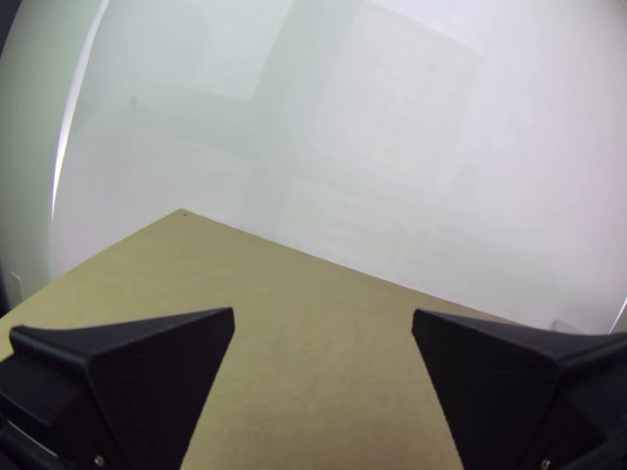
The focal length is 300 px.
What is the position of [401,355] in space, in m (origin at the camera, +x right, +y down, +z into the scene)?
(0.113, 0.156, 0.355)

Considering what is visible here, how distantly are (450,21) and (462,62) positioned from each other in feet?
0.32

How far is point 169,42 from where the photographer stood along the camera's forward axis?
47.2 cm

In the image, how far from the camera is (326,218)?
0.57 m

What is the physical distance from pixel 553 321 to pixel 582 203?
35.0 cm

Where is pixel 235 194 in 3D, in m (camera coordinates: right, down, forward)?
(-0.148, -0.077, 0.559)

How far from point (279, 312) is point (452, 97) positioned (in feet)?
1.63

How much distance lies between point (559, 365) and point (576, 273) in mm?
897

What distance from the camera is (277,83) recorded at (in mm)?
500

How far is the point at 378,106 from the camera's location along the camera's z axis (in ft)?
1.67

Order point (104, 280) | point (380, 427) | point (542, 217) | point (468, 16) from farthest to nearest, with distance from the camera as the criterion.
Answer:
point (542, 217), point (468, 16), point (104, 280), point (380, 427)

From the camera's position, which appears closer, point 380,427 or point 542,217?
point 380,427

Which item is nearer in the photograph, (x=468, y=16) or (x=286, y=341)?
(x=286, y=341)

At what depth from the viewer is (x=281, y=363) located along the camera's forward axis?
27.8cm

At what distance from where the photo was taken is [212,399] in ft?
0.67

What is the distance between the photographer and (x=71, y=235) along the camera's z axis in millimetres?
589

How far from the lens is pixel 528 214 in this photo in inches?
21.95

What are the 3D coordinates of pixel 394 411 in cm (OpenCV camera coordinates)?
(8.0, 17.6, 25.5)

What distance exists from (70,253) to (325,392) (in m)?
0.75

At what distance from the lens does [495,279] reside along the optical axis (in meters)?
0.60

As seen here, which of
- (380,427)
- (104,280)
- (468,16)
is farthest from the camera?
(468,16)

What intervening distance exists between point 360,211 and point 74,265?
739 millimetres

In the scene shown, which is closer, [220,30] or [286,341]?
[286,341]
